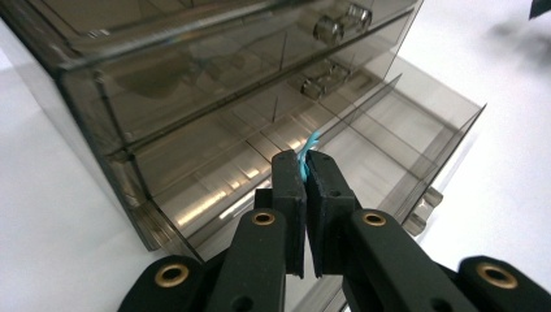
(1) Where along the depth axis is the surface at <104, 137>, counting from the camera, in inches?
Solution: Roughly 3.3 in from the viewpoint.
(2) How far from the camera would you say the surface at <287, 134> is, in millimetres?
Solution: Its depth is about 207 mm.
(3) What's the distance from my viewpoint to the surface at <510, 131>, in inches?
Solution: Somewhere near 9.8 in.
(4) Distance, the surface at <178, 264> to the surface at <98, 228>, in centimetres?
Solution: Close to 11.6 cm.
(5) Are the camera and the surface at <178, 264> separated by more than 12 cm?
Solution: No.
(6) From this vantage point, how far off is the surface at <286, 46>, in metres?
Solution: Roughly 0.123 m.
